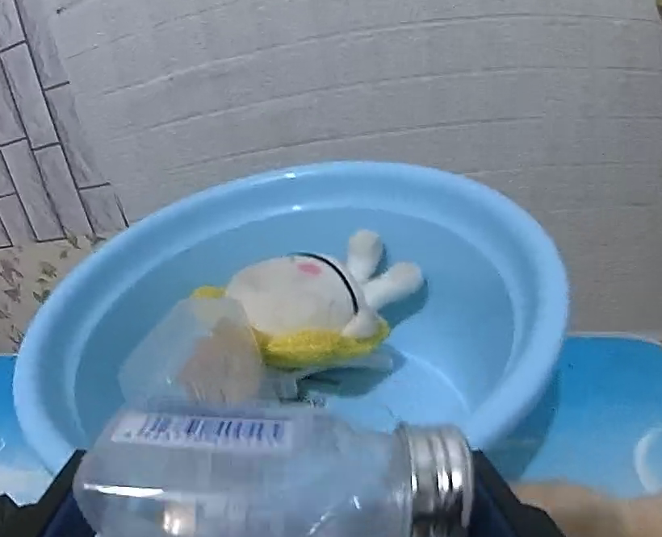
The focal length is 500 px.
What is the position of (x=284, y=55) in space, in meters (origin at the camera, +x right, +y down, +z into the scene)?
(-0.057, -0.295, 0.636)

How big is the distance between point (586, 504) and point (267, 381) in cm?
15.5

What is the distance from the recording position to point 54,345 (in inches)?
8.46

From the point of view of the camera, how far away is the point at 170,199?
30.58 inches

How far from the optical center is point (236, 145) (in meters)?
0.717

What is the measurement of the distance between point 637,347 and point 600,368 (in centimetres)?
3.5

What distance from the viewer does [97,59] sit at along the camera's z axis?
643mm

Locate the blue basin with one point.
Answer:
(527, 293)

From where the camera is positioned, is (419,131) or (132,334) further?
(419,131)

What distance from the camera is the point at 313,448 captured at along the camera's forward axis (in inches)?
3.66

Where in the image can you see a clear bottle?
[269, 486]

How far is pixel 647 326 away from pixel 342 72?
28.74 inches

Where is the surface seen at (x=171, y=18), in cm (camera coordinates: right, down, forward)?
(-21.3, -35.9, 60.9)

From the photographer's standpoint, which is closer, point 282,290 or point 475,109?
point 282,290

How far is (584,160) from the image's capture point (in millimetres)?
673

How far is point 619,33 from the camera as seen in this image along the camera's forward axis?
1.828 feet

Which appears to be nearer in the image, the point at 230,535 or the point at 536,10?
the point at 230,535

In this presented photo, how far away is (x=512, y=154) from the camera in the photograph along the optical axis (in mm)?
686

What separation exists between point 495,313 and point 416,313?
0.070 metres
